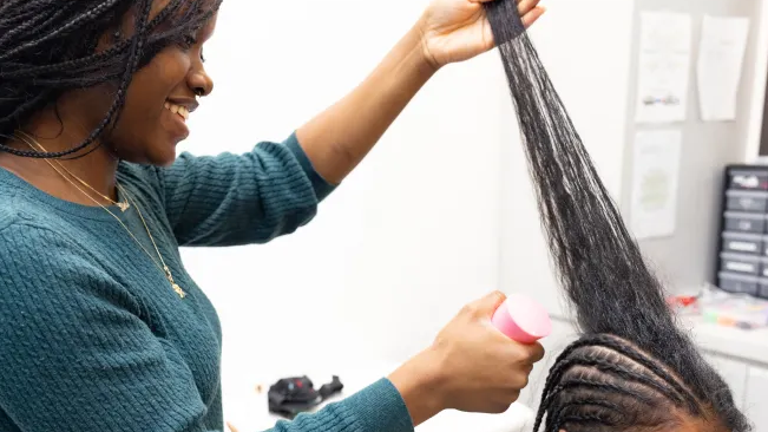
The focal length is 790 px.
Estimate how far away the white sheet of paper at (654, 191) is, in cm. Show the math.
Edges: (658, 129), (651, 238)
Actual size ~ 31.4 cm
Size in the image = sqrt((658 - 651)**2 + (238 - 129)**2) = 109 px
Depth = focal length * actual size / size in the image = 790 * 31.4 / 109 = 227.6 cm
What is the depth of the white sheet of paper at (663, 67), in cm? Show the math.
Edges: (667, 11), (660, 123)
Actual size ~ 30.8 cm
Size in the image = sqrt((667 - 660)**2 + (123 - 11)**2) = 112 px
Depth = focal length * actual size / size in the image = 790 * 30.8 / 112 = 217.2 cm
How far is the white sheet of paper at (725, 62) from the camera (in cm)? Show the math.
Edges: (726, 16), (713, 120)
Actual size ~ 31.0 cm
Size in the image = sqrt((726 - 713)**2 + (120 - 16)**2) = 105 px
Depth = focal length * actual size / size in the image = 790 * 31.0 / 105 = 233.2 cm
